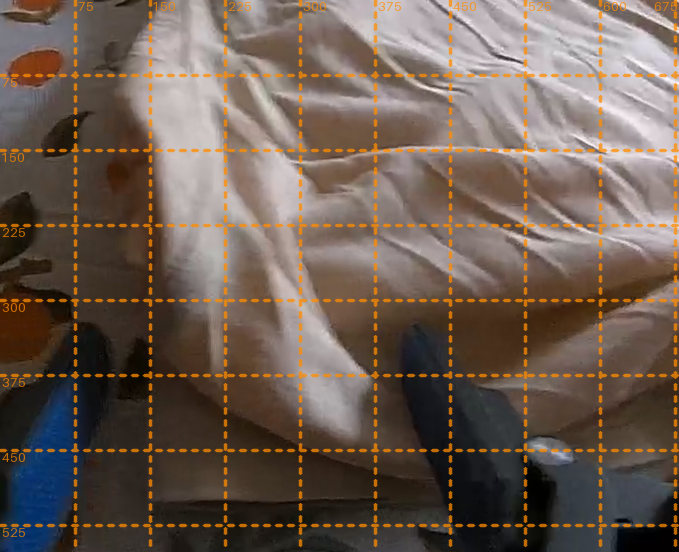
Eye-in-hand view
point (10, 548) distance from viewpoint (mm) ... 62
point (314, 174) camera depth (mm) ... 144
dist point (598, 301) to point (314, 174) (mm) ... 76
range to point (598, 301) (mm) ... 130
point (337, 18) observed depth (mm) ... 177
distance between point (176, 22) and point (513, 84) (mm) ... 108
